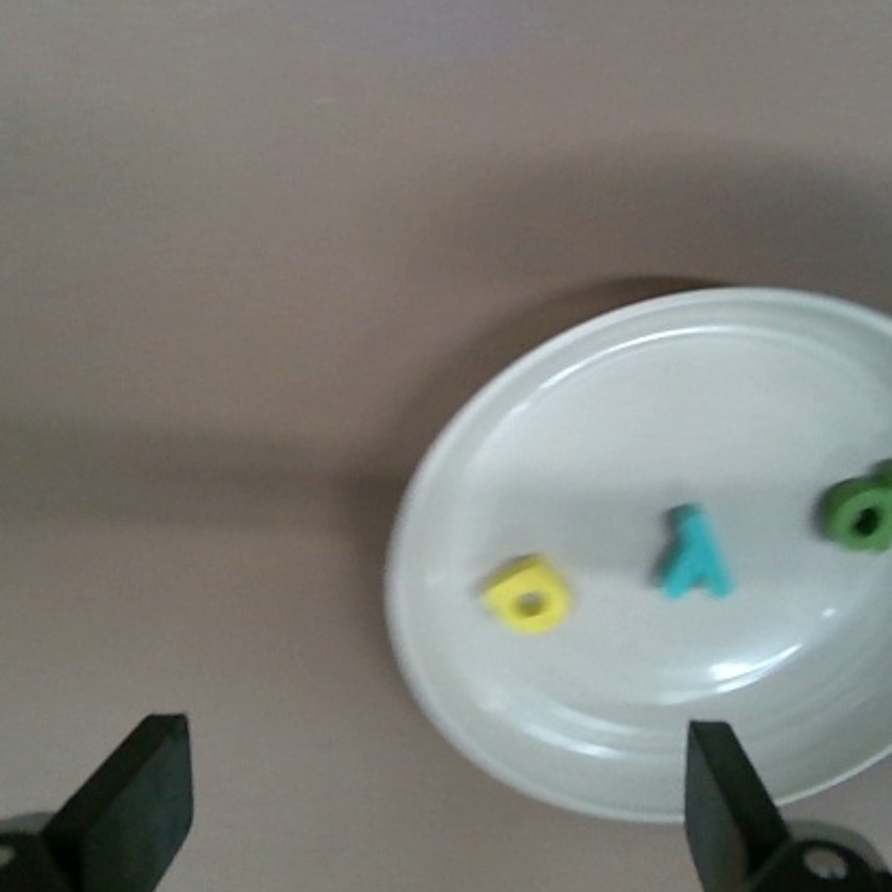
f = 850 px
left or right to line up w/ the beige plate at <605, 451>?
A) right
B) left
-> A) right
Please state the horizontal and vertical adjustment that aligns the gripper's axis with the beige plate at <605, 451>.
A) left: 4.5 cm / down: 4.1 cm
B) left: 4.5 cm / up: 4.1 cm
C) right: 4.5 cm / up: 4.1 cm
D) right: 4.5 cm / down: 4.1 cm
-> C) right: 4.5 cm / up: 4.1 cm
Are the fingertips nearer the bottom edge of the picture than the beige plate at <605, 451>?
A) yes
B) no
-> A) yes
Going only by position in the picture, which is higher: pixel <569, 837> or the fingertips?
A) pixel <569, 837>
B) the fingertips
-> B) the fingertips
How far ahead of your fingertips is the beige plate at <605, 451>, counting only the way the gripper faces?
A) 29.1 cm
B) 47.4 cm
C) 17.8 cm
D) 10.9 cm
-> D) 10.9 cm
